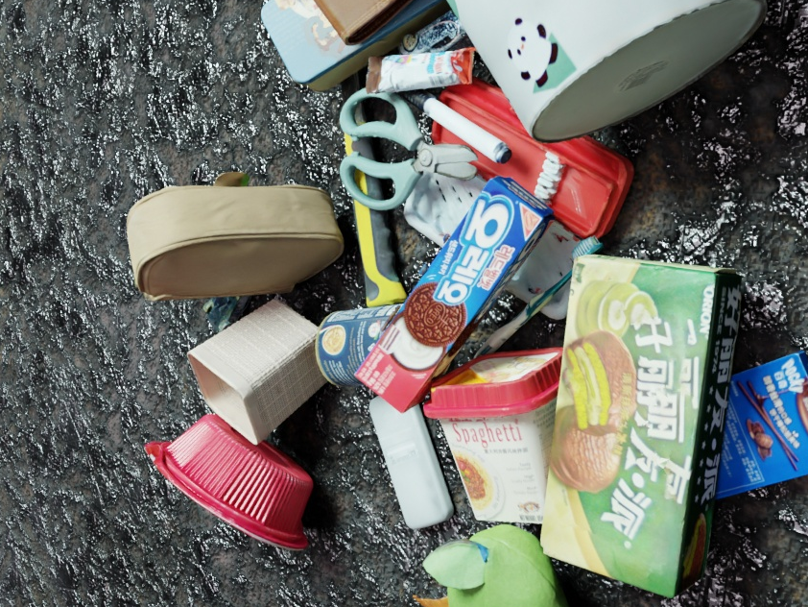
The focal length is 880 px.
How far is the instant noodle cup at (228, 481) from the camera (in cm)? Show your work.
Opposite edges: (144, 445), (307, 543)
Actual span ≈ 19.6 cm
Span in the image = √((307 - 144)² + (543 - 445)²) = 190 px
Depth = focal length · actual span / span in the image = 880 · 19.6 / 190 = 90.8 cm
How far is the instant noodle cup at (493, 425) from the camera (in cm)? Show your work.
Opposite edges: (495, 353), (495, 522)
Actual span ≈ 14.3 cm
Span in the image = 522 - 353 = 169 px
Depth = focal length · actual span / span in the image = 880 · 14.3 / 169 = 74.5 cm
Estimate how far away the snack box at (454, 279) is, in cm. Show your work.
Opposite edges: (526, 191), (380, 397)
Actual span ≈ 21.0 cm
Span in the image = √((526 - 380)² + (397 - 191)²) = 252 px
Depth = focal length · actual span / span in the image = 880 · 21.0 / 252 = 73.3 cm
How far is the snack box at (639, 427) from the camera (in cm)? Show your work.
Opposite edges: (665, 262), (622, 582)
Actual span ≈ 24.5 cm
Span in the image = √((665 - 622)² + (582 - 262)²) = 323 px
Depth = focal length · actual span / span in the image = 880 · 24.5 / 323 = 66.7 cm
